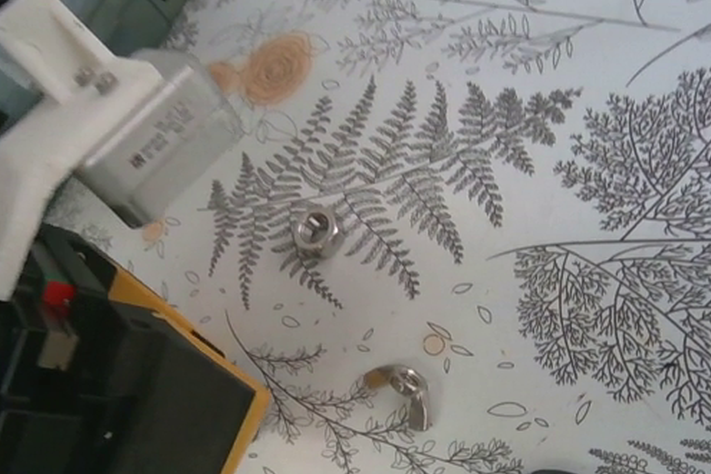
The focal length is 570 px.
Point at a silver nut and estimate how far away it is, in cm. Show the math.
Pixel: (316, 226)
Opposite edges: (318, 206), (318, 257)
Size in the image = 257 - 206 = 51 px
True size: about 2.0 cm
Depth = focal length * true size / size in the image = 570 * 2.0 / 51 = 22.4 cm
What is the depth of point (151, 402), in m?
0.147
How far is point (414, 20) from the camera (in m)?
0.238
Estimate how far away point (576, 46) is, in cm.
19.8
